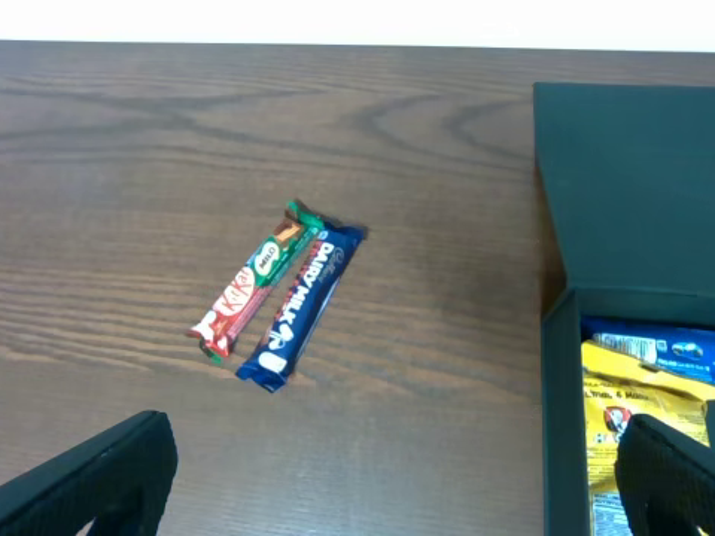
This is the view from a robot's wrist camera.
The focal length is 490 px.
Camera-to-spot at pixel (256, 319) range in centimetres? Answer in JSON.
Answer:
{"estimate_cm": 39.9}
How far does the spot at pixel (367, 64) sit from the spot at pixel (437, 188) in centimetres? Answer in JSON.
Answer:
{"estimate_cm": 16.4}
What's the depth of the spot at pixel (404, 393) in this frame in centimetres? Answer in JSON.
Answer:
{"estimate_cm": 36.3}
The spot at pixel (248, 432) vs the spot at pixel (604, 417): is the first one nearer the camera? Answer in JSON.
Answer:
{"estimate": false}
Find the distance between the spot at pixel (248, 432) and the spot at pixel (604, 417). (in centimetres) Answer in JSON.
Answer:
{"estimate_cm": 25.0}
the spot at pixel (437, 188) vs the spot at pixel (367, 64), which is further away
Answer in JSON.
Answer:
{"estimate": "spot at pixel (367, 64)"}
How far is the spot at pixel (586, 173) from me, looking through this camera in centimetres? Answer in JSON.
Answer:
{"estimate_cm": 39.1}
